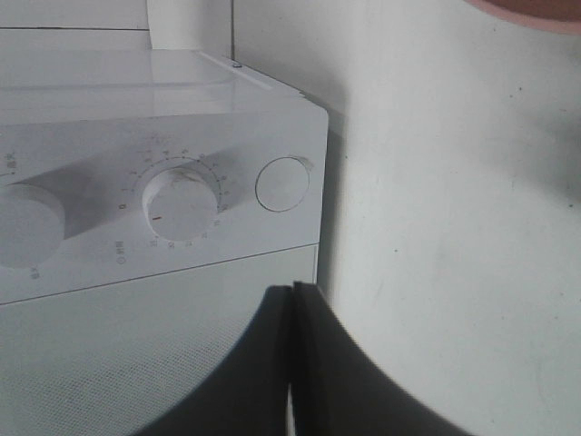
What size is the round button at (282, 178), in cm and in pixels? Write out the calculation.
Real size ≈ 3.5 cm
Edges: (282, 157), (282, 211)
Apparent size = 211 - 157 = 54 px
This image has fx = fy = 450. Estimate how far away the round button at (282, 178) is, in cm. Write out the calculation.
Distance from the camera = focal length · real size / apparent size = 450 · 3.5 / 54 = 29.2 cm
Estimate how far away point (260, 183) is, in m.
0.270
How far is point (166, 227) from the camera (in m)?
0.239
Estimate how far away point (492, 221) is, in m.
0.190
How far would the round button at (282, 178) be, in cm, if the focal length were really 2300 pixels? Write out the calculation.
Distance from the camera = focal length · real size / apparent size = 2300 · 3.5 / 54 = 149.1 cm
